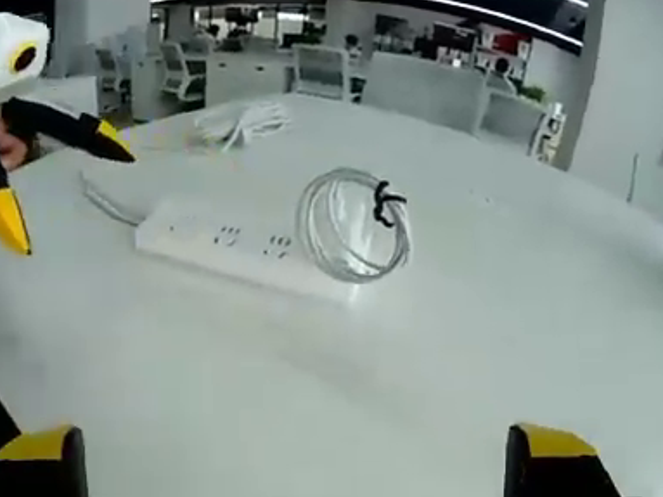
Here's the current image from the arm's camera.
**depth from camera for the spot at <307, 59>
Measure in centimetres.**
247.3 centimetres

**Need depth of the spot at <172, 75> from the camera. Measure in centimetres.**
307.3 centimetres

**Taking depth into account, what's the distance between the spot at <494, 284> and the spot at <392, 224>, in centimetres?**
19.9 centimetres

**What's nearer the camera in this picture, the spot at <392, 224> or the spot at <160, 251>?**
The spot at <392, 224>

